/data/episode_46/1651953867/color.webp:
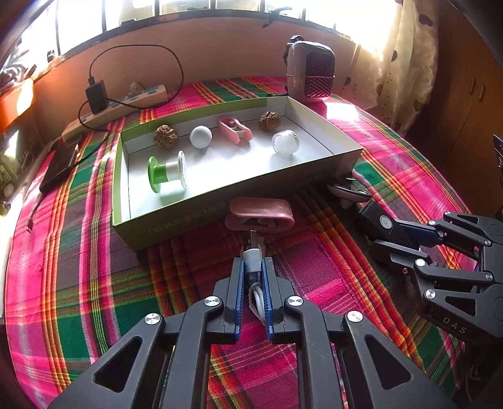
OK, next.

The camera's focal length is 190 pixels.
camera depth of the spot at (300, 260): 13.7 cm
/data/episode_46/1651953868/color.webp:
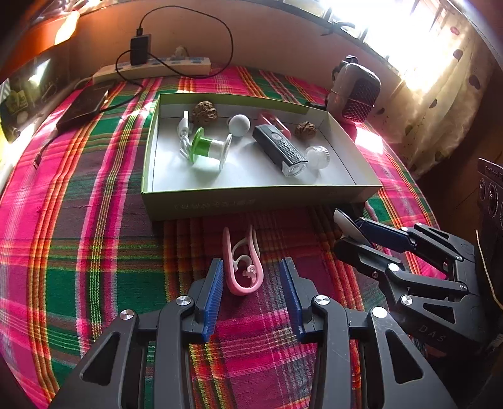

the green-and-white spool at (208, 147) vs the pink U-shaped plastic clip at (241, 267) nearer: the pink U-shaped plastic clip
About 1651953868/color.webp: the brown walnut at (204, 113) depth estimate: 18.7 cm
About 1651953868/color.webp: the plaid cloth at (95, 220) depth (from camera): 12.1 cm
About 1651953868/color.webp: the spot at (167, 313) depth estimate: 6.8 cm
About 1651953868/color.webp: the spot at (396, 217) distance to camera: 22.6 cm
